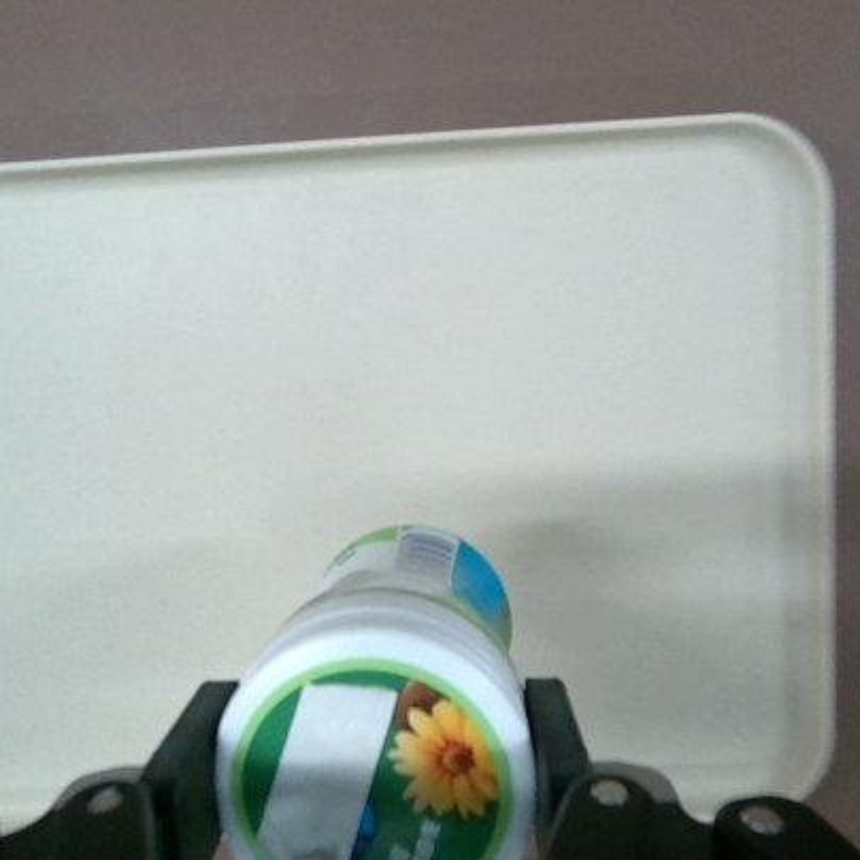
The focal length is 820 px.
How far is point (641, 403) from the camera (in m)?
0.314
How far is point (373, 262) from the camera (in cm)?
31.2
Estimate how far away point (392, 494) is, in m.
0.321
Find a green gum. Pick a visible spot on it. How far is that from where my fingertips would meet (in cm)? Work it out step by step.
Where the fingertips would meet: pixel (384, 708), depth ≈ 15.5 cm
Green gum: pixel (377, 775), depth ≈ 13.3 cm
Forward = object depth - fingertip depth = 13.3 - 15.5 = -2.2 cm
Right of the fingertips ≈ 0.0 cm
Down from the fingertips ≈ 0.4 cm
Straight-line distance = √(forward² + right² + down²) = √((-2.2)² + 0.0² + 0.4²) = 2.2 cm
